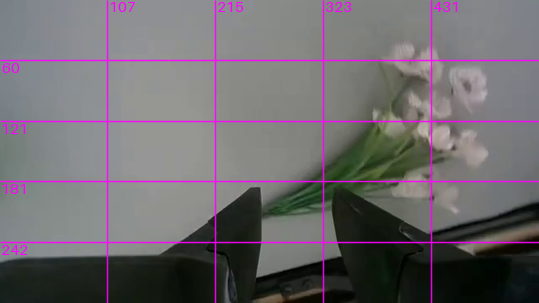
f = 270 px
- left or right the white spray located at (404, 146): right
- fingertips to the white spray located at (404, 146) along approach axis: 12 cm
